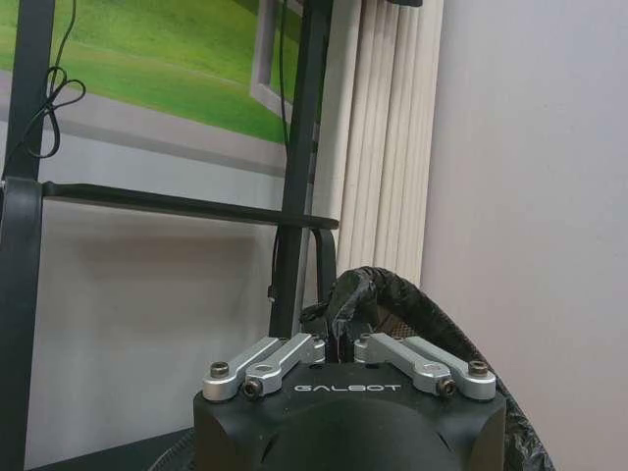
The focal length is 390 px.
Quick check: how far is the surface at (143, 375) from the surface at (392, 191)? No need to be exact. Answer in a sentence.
The surface at (143, 375) and the surface at (392, 191) are 76 cm apart.
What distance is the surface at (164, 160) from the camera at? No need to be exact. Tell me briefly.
The depth of the surface at (164, 160) is 83 cm.
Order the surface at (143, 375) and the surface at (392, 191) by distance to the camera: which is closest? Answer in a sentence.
Between the surface at (143, 375) and the surface at (392, 191), the one more in the foreground is the surface at (143, 375).
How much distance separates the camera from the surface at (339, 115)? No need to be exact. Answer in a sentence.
Measured from the camera, the surface at (339, 115) is 95 cm away.
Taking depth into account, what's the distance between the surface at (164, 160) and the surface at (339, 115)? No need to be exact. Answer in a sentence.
The surface at (164, 160) and the surface at (339, 115) are 42 cm apart.
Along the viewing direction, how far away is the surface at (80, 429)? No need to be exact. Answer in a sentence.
The range from the camera to the surface at (80, 429) is 77 cm.
